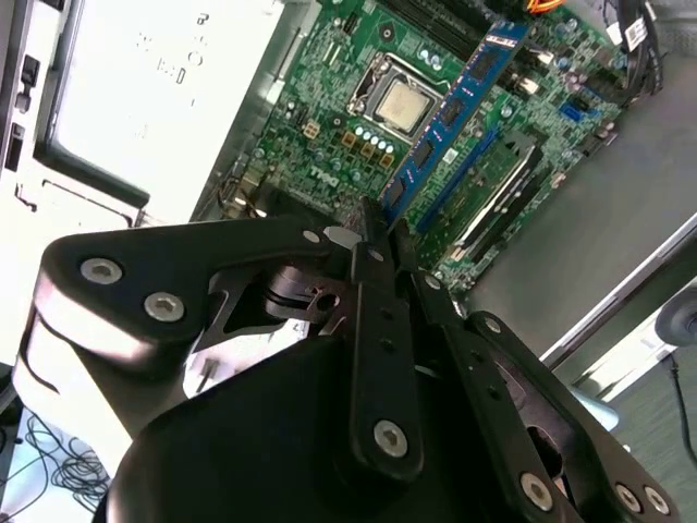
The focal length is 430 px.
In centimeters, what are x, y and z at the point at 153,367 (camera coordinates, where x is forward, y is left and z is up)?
(7.2, 3.3, -1.8)

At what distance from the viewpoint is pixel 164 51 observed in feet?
0.64

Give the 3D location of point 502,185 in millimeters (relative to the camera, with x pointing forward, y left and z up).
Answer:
(303, -109, 51)

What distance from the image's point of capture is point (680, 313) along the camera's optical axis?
458 mm

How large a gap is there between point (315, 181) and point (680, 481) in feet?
8.47

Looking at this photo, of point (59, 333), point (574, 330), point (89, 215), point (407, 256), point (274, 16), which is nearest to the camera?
point (59, 333)

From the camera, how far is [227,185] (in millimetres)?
320

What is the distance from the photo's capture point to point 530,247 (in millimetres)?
376

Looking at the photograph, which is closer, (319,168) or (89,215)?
(89,215)

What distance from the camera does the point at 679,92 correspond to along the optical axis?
30.4 cm

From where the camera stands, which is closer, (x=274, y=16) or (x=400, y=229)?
(x=400, y=229)

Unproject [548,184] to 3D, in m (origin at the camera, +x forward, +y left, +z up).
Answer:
(0.375, -0.176, 0.064)

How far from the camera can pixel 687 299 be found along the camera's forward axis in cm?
45.3

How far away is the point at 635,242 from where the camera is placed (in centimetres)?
27.5

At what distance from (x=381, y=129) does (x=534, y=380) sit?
11.08 inches

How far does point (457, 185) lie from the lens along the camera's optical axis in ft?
1.18

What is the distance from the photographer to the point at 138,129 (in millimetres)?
213

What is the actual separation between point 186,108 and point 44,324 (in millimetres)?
161

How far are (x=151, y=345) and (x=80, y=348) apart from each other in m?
0.01

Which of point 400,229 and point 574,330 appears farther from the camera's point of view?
point 574,330

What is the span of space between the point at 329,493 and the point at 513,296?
0.34m

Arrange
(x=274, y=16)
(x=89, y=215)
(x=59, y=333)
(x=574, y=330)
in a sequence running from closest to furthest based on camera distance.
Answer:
(x=59, y=333) → (x=274, y=16) → (x=89, y=215) → (x=574, y=330)

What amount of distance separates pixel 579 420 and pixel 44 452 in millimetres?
2128
